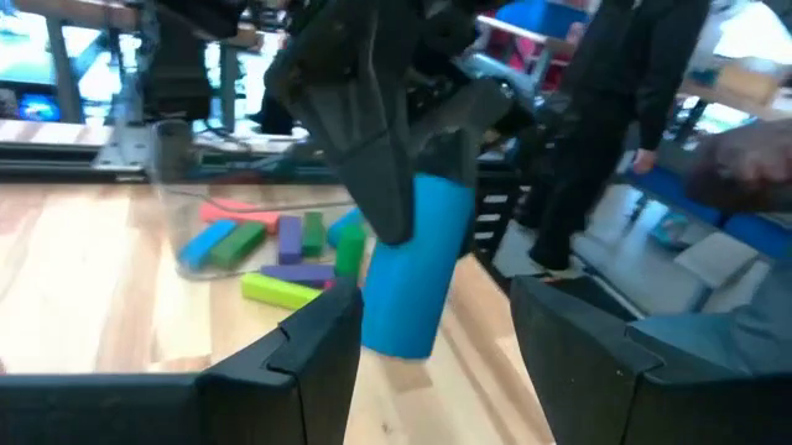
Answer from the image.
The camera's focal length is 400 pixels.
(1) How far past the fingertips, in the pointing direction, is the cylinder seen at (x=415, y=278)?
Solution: 0.020 metres
